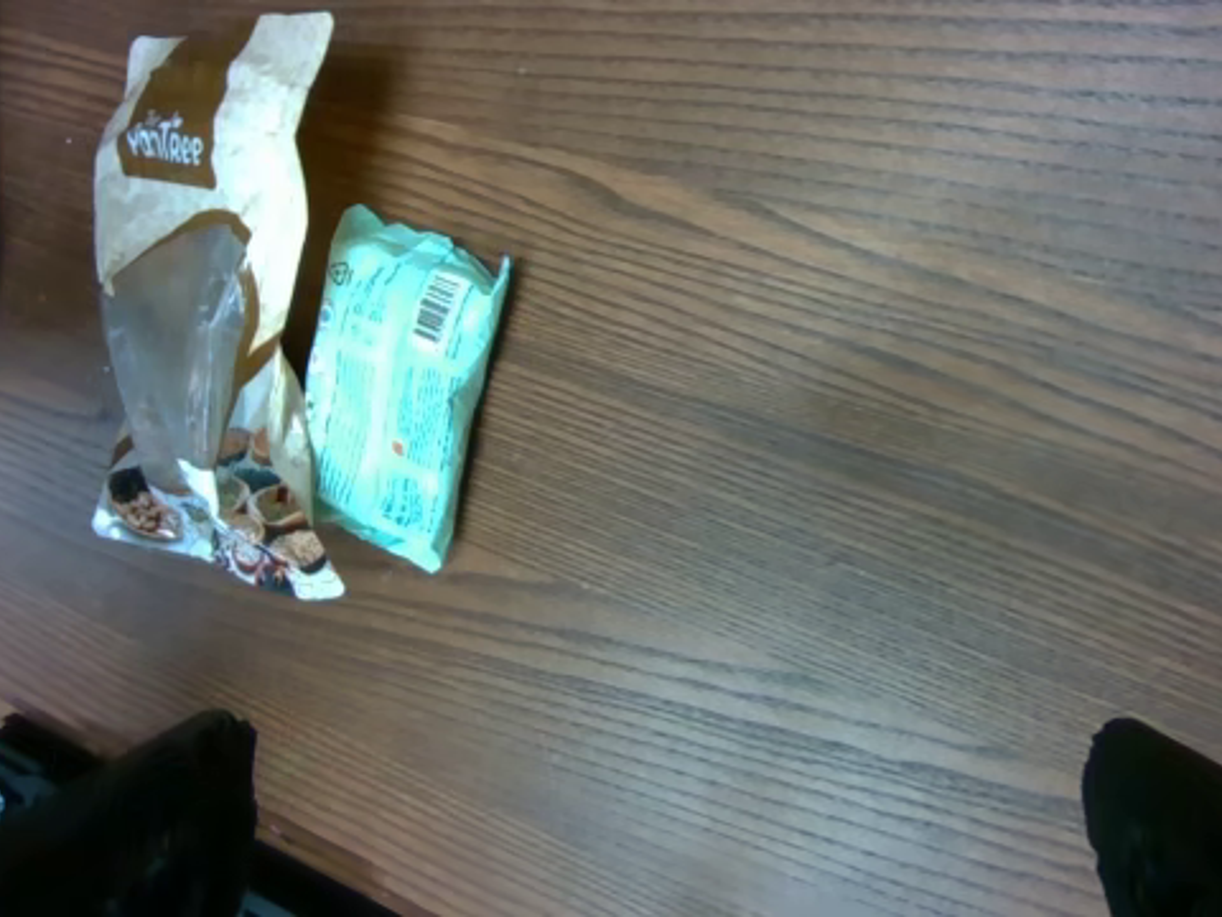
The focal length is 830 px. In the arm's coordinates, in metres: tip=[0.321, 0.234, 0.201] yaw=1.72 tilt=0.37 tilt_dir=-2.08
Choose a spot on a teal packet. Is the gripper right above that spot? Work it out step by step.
Teal packet: at (411, 294)
Spot straight below the gripper: (862, 438)
Gap right in the picture ≈ -0.167 m
Gap up in the picture ≈ 0.048 m
Picture right, in the arm's axes = (cos(yaw), sin(yaw)) = (cos(1.72), sin(1.72)) = (-0.149, 0.989)
Picture up, in the arm's axes = (-sin(yaw), cos(yaw)) = (-0.989, -0.149)
Move = gap right · picture right + gap up · picture up = -0.167 · (-0.149, 0.989) + 0.048 · (-0.989, -0.149) = (-0.023, -0.172) m
New position = tip + move = (0.321, 0.234) + (-0.023, -0.172) = (0.298, 0.062) m
Length of the move = √((-0.023)² + (-0.172)²) = 0.174 m
Lined up (within 0.02 m)? 0.174 ≥ 0.02, so no
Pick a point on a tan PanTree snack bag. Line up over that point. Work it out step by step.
Tan PanTree snack bag: at (202, 194)
Spot straight below the gripper: (862, 438)
Gap right in the picture ≈ -0.236 m
Gap up in the picture ≈ 0.083 m
Picture right, in the arm's axes = (cos(yaw), sin(yaw)) = (cos(1.72), sin(1.72)) = (-0.149, 0.989)
Picture up, in the arm's axes = (-sin(yaw), cos(yaw)) = (-0.989, -0.149)
Move = gap right · picture right + gap up · picture up = -0.236 · (-0.149, 0.989) + 0.083 · (-0.989, -0.149) = (-0.047, -0.246) m
New position = tip + move = (0.321, 0.234) + (-0.047, -0.246) = (0.274, -0.012) m
Length of the move = √((-0.047)² + (-0.246)²) = 0.250 m
Lined up to begin with (within 0.02 m)? 0.250 ≥ 0.02, so no
